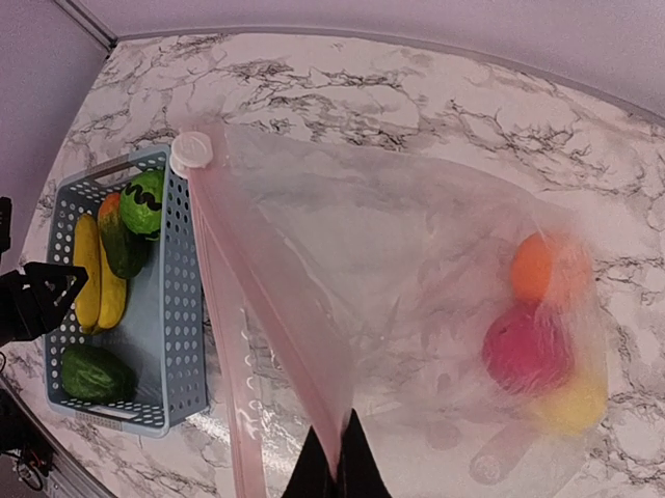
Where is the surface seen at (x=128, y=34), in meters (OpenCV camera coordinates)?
(-0.406, -0.438, 0.577)

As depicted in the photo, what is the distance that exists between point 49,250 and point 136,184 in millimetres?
169

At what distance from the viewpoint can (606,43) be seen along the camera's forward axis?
0.875ft

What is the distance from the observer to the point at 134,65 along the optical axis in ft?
1.72

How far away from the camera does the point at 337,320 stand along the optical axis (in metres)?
0.34

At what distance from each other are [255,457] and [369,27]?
542mm

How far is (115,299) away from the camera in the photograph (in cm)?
38.7

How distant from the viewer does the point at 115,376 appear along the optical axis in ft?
1.13

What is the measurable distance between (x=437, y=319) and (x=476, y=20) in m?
0.34

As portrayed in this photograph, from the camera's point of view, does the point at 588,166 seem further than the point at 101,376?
No

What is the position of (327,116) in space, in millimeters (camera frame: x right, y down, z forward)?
(4, -150, 398)

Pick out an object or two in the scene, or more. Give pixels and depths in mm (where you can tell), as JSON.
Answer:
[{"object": "zipper", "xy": [268, 312]}, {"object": "zip-top bag", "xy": [416, 239], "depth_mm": 344}]

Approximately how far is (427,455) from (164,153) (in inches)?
15.87

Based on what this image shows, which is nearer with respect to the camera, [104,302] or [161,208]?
[161,208]

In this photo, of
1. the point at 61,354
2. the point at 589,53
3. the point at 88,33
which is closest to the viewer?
the point at 589,53

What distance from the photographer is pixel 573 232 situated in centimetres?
30.4

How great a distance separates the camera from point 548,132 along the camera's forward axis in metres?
0.33

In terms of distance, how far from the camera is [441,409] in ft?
0.99
